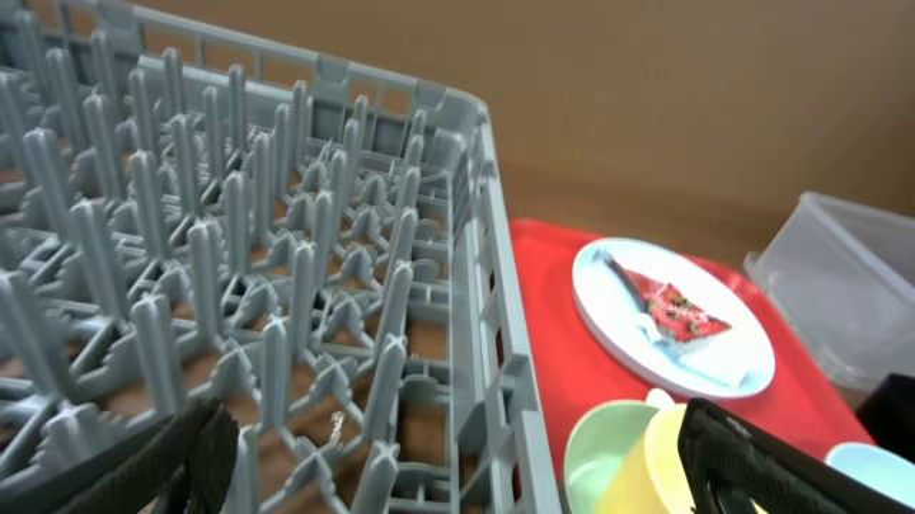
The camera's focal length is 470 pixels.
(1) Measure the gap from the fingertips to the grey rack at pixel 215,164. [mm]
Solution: About 369 mm.
